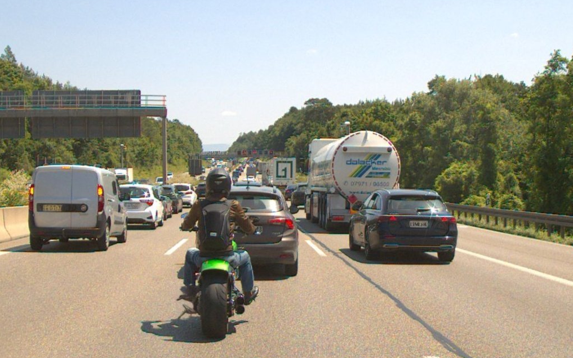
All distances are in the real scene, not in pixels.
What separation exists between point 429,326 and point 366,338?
1219mm

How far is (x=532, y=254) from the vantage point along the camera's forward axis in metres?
21.5

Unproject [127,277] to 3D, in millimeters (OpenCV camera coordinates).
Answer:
(-2603, 1540, 14818)

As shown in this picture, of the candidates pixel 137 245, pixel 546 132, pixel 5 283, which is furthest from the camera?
pixel 546 132

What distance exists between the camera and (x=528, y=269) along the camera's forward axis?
1757cm

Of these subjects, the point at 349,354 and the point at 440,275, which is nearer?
the point at 349,354

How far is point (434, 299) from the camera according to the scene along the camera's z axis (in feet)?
41.1

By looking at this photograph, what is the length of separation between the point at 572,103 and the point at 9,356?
49.0 m

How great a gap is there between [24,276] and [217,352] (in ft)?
23.8

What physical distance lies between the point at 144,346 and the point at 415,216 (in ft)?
35.0

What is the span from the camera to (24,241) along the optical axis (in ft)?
77.9

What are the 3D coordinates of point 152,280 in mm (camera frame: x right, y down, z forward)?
(-2123, 1538, 14411)

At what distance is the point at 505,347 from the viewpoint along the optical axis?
28.7 feet

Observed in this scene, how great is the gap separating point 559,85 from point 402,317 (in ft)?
175

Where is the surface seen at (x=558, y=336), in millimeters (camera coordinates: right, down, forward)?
(2796, 1546, 9414)

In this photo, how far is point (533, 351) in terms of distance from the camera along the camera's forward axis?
8524 millimetres

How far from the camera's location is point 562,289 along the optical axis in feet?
46.5

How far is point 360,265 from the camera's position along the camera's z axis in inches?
703

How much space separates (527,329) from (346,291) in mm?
3690

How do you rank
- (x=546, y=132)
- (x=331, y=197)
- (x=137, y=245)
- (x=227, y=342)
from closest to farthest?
(x=227, y=342) < (x=137, y=245) < (x=331, y=197) < (x=546, y=132)

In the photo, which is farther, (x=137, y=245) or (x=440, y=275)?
(x=137, y=245)

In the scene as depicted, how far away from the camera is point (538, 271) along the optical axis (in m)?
17.1

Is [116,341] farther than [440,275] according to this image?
No
